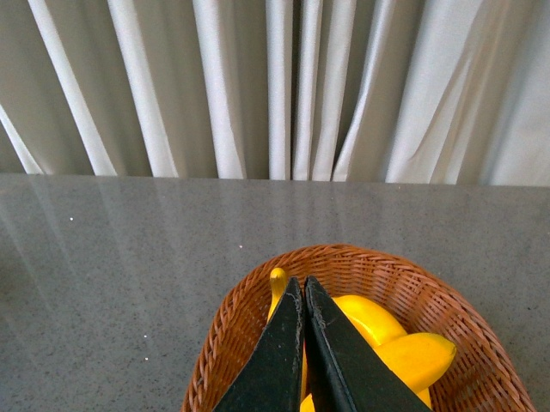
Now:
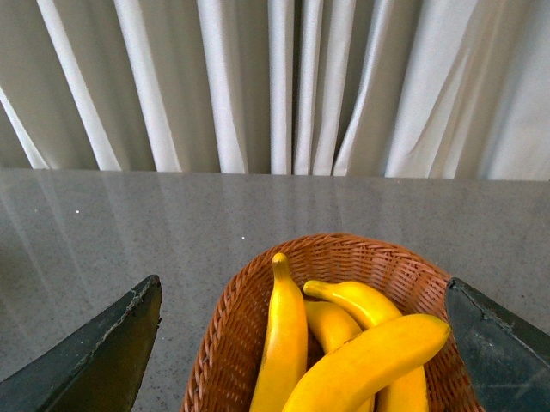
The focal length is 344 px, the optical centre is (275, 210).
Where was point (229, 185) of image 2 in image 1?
[227, 191]
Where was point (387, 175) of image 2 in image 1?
[387, 181]
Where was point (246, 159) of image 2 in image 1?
[244, 163]
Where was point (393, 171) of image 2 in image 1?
[393, 176]
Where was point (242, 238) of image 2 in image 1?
[240, 246]
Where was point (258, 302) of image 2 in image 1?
[255, 317]
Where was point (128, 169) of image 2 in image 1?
[124, 174]
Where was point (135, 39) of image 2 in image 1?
[130, 42]
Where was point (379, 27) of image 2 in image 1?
[380, 30]
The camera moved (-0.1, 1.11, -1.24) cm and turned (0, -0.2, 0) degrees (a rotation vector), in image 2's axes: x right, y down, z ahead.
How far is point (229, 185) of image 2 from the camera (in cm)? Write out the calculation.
In image 1: (227, 191)
Lens distortion: small
Corrected for the turn = (227, 191) rotated by (0, 0.2, 0) degrees = (228, 191)
Parallax in y = 191 - 185 = 6 px, too small to triangulate
Estimated depth ≈ 63.0 cm
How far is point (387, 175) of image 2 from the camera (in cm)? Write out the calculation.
In image 1: (387, 181)
Lens distortion: small
Corrected for the turn = (387, 181) rotated by (0, 0.2, 0) degrees = (388, 181)
Parallax in y = 181 - 175 = 6 px, too small to triangulate
Estimated depth ≈ 64.4 cm
